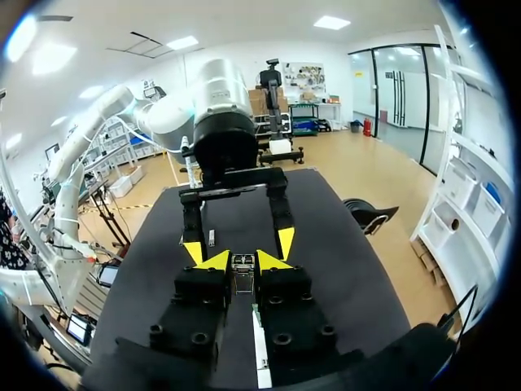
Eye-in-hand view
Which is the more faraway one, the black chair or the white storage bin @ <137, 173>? the white storage bin
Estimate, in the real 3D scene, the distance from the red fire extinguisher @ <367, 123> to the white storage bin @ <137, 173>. around 511.3 centimetres
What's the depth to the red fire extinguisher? around 308.5 centimetres
